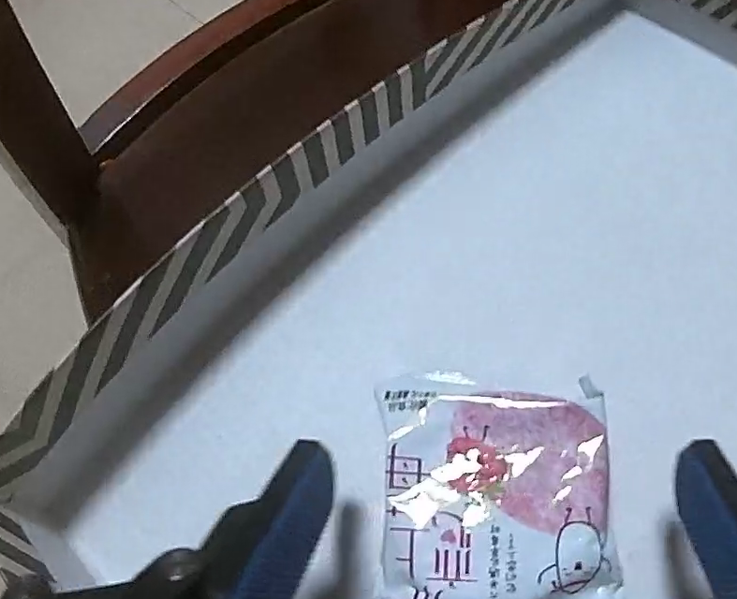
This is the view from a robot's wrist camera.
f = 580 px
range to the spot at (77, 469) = 143 mm.
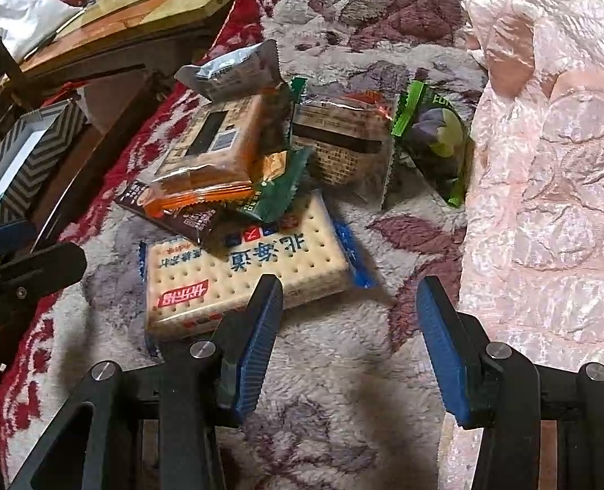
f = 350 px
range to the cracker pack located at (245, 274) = 166 mm.
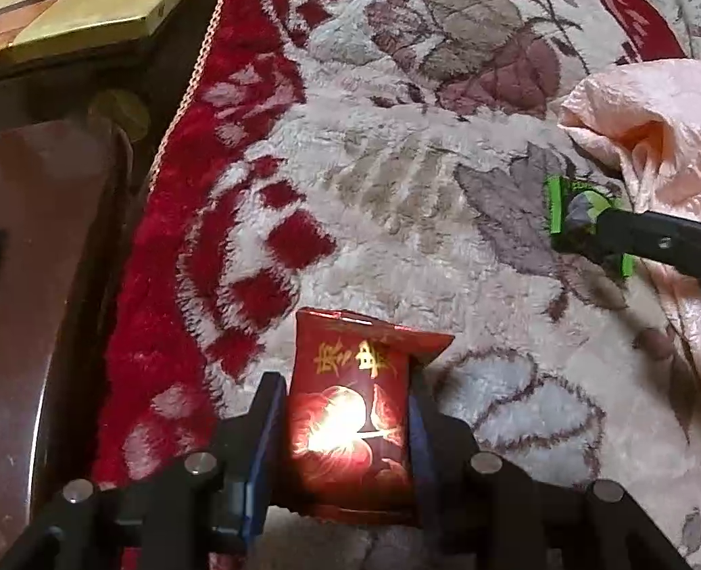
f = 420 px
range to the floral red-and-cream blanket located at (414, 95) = 293 mm.
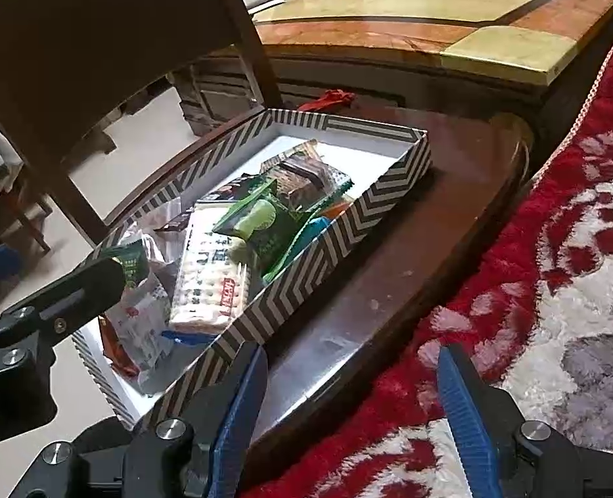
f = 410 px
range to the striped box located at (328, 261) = 290 mm.
